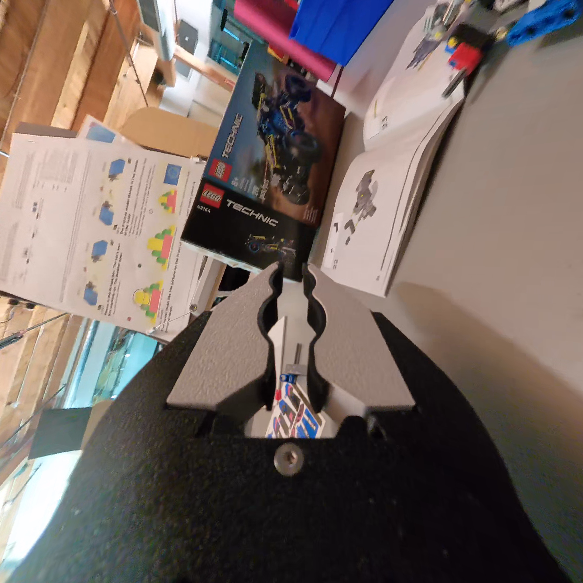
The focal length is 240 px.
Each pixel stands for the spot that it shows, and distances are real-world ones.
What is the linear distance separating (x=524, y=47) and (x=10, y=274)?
692 mm

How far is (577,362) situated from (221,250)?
25.0cm

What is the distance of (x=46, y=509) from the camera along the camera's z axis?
446.8cm

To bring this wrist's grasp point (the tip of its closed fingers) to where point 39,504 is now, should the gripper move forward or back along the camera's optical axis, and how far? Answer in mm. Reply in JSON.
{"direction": "forward", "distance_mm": 4389}

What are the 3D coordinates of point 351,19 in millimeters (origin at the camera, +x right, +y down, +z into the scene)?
(85, -384, 346)

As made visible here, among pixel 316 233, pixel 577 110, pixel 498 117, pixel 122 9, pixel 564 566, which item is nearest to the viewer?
pixel 564 566

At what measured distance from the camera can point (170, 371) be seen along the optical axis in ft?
0.238

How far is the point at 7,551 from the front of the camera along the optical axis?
4.294 metres

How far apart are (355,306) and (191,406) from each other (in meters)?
0.068

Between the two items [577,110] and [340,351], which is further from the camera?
[577,110]

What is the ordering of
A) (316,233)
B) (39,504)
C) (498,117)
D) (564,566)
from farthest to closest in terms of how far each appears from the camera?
(39,504)
(316,233)
(498,117)
(564,566)

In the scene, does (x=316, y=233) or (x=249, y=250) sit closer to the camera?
(x=249, y=250)

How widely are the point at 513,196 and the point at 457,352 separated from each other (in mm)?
75

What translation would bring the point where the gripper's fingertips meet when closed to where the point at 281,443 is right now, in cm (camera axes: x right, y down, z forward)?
(-0.2, 4.7, -10.0)

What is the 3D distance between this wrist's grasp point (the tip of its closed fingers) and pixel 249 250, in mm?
126

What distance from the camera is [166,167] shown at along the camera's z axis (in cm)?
37.9

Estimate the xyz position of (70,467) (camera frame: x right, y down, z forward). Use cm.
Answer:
(-419.5, 333.7, 463.8)

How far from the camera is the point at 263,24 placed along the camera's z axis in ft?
1.445

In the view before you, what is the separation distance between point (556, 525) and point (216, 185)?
0.981ft

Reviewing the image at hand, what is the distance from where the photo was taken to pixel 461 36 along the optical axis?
14.1 centimetres

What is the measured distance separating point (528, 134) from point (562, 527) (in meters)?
0.152

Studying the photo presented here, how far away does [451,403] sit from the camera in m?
0.065

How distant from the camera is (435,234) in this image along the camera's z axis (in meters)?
0.144

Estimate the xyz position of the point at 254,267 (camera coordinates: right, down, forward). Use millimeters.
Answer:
(-41, -27, 272)

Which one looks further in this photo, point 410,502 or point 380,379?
point 380,379

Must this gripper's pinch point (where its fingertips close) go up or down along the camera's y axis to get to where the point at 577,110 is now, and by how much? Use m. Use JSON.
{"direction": "up", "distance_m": 0.059}

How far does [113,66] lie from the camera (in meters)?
4.157
